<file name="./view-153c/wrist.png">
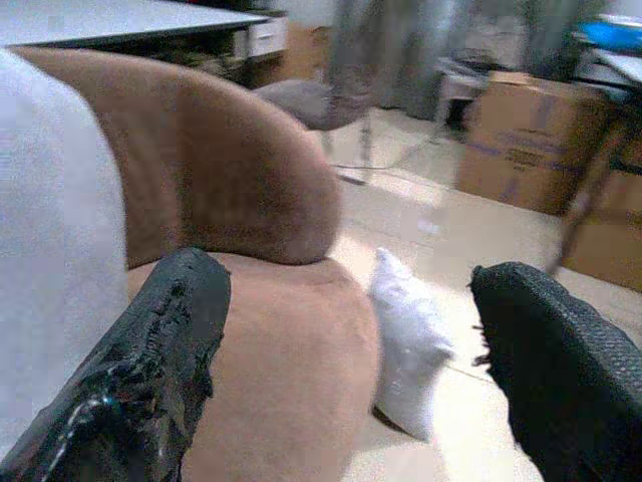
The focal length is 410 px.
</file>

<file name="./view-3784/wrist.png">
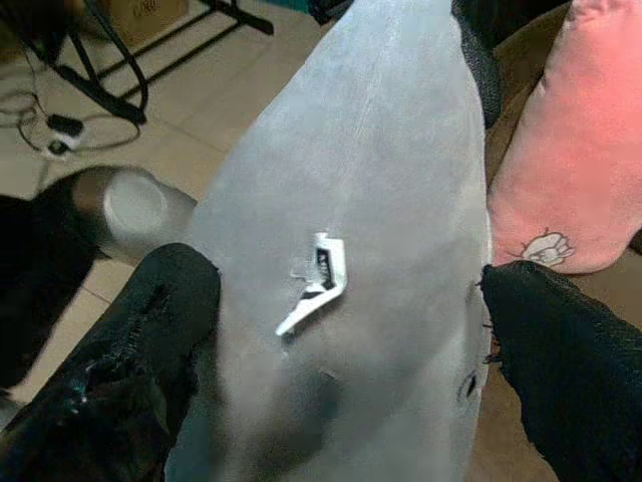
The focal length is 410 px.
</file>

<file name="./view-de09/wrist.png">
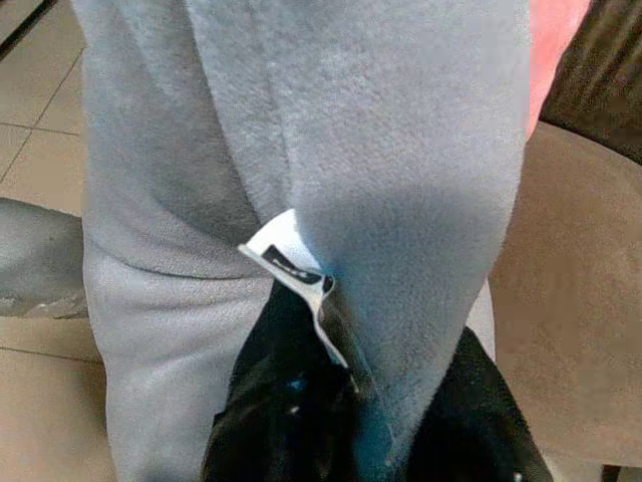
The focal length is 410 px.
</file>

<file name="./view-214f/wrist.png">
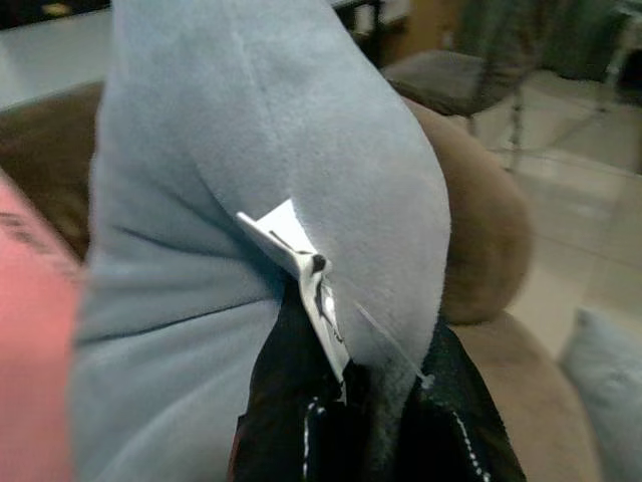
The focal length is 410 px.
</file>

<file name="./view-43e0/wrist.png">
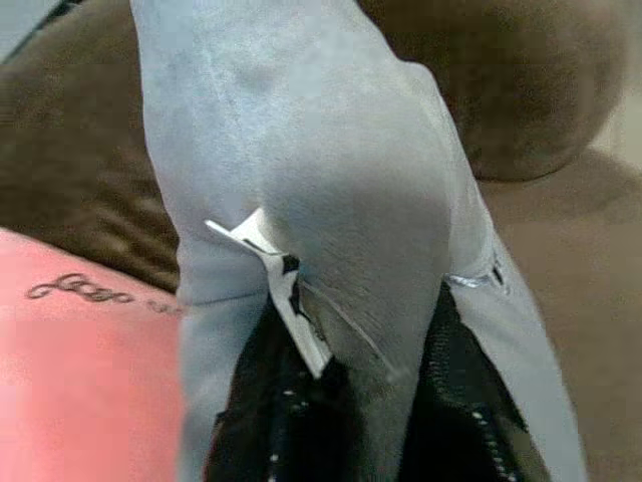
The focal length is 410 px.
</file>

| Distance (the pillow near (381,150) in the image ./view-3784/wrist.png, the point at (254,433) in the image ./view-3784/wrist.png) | 72 mm. |
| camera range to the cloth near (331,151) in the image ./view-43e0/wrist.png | 70 mm. |
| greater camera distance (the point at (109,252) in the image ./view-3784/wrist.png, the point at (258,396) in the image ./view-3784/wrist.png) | The point at (109,252) in the image ./view-3784/wrist.png. |
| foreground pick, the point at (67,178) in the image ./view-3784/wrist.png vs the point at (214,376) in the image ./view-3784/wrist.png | The point at (214,376) in the image ./view-3784/wrist.png. |
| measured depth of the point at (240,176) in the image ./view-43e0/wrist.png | 76 mm. |
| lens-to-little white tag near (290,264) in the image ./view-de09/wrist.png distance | 65 mm. |
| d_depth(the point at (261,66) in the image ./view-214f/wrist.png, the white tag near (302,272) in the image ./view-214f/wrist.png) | 21 mm. |
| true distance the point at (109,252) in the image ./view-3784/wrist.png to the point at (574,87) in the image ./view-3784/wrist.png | 521 mm. |
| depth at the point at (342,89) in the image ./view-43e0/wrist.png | 76 mm. |
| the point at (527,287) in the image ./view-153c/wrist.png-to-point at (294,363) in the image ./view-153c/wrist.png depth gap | 520 mm. |
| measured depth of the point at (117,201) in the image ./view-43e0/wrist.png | 391 mm. |
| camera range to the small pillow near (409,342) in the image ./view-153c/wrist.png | 740 mm. |
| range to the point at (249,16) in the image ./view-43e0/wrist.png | 85 mm. |
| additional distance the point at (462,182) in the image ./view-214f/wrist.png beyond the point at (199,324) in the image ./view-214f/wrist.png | 412 mm. |
